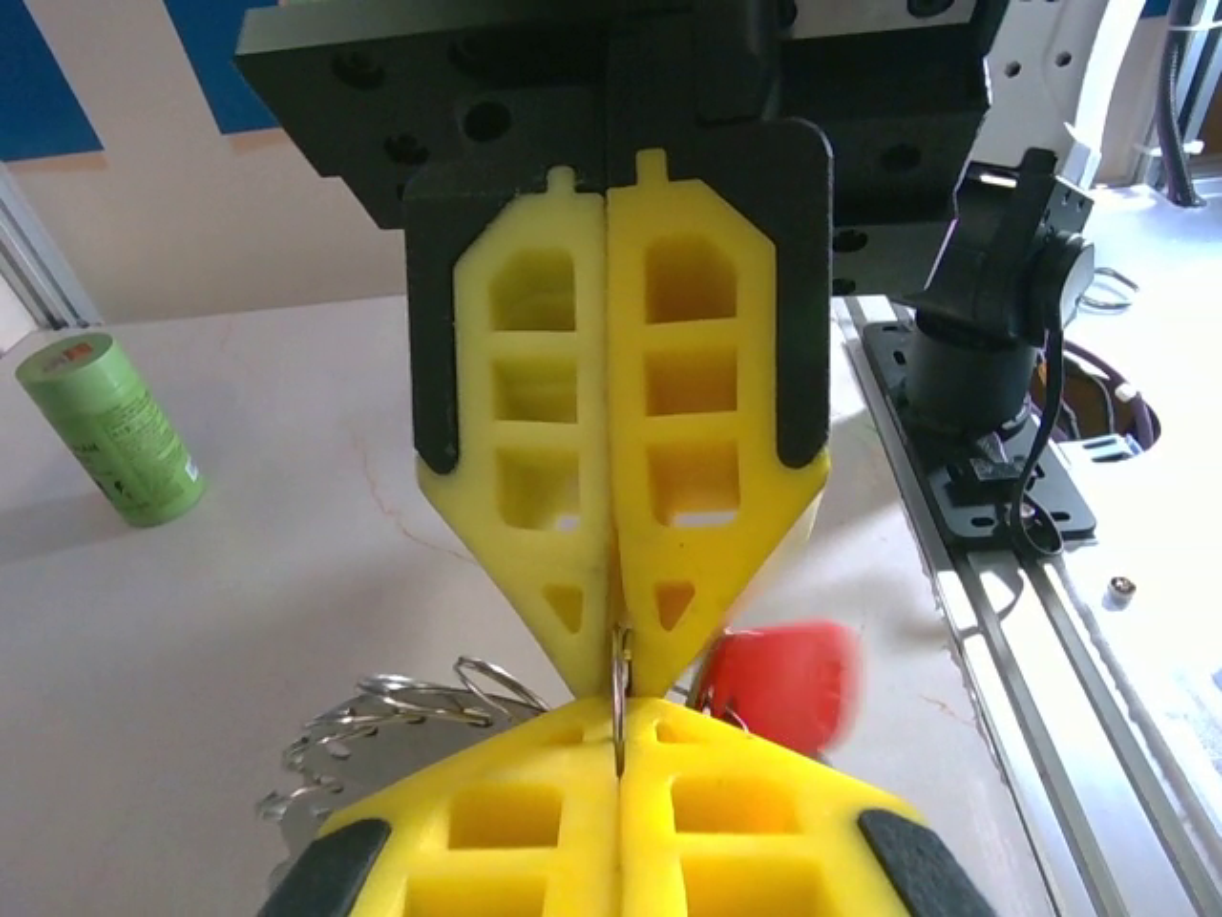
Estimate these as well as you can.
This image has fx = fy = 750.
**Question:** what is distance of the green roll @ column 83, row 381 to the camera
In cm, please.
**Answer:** 39

